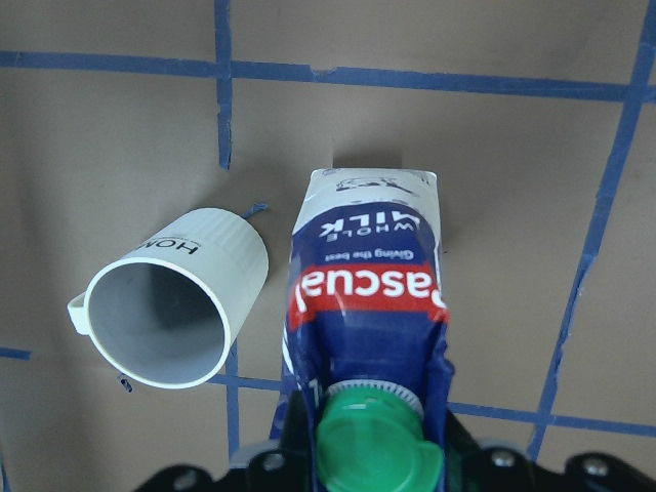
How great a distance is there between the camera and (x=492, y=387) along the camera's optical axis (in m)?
0.359

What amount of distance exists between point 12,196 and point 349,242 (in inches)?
12.13

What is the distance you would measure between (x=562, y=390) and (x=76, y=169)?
0.385m

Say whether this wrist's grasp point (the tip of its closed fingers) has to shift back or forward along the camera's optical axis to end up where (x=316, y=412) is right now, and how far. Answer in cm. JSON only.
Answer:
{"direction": "back", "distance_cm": 2.8}

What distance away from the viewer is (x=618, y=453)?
0.368 meters

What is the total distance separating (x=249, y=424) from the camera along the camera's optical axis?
15.89 inches

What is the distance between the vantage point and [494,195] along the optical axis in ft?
1.000

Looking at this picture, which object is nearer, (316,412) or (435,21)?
(316,412)

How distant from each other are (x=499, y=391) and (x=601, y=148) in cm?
18.7

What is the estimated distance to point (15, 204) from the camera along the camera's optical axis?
350mm

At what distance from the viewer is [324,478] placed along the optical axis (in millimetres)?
127

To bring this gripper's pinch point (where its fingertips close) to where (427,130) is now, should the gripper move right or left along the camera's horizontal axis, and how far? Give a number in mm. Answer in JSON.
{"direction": "right", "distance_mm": 49}

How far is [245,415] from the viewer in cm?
40.0

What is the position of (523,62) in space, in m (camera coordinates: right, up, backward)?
(0.111, 0.106, -0.274)

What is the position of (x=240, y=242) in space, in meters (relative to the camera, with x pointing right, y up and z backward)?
(-0.057, 0.002, -0.304)

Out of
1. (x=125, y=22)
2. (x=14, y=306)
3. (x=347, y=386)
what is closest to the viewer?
(x=347, y=386)

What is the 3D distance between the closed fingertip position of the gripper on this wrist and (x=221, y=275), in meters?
0.133

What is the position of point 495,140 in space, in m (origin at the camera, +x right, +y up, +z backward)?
(0.101, 0.064, -0.292)

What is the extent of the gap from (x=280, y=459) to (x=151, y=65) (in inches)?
10.59

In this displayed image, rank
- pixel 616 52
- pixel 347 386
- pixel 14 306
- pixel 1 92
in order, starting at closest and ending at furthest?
1. pixel 347 386
2. pixel 616 52
3. pixel 1 92
4. pixel 14 306

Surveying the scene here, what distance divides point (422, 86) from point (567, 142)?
94mm

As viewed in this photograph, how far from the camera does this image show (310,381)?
0.430 feet

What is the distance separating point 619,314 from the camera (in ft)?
1.065

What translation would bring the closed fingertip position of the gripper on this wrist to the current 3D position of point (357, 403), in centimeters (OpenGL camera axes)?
(-0.5, 1.6, 3.5)

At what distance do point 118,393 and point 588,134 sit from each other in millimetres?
406

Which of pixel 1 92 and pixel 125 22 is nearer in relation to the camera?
pixel 125 22

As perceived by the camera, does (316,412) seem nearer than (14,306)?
Yes
